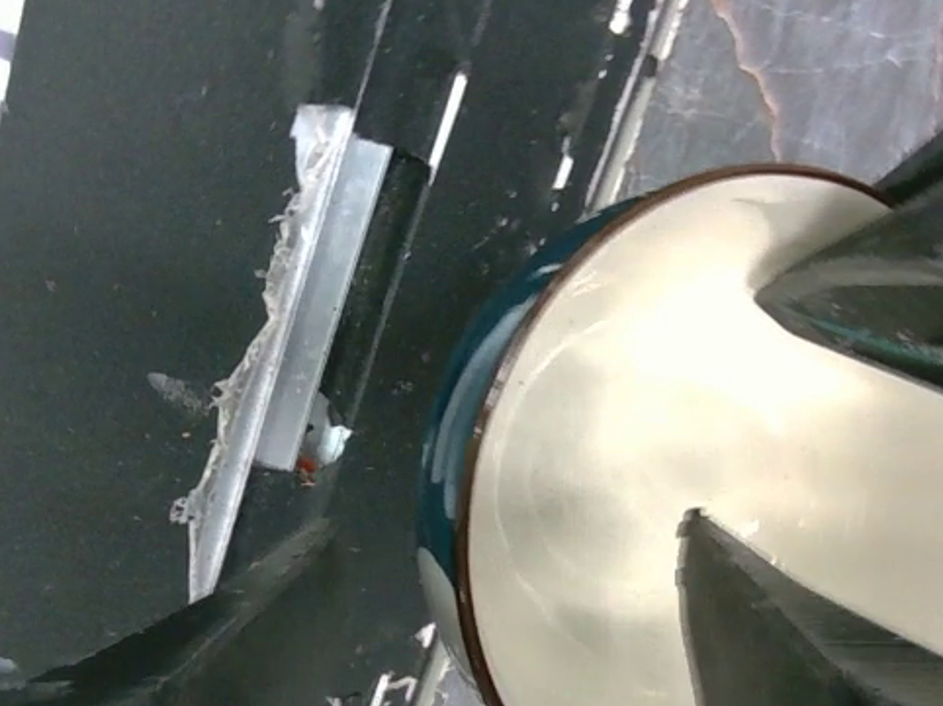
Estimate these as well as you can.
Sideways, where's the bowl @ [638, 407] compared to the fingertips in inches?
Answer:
1.0 inches right.
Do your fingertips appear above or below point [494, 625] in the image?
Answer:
Above.
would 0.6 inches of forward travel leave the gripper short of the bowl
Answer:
Yes
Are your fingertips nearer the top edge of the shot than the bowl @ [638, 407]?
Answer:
No.
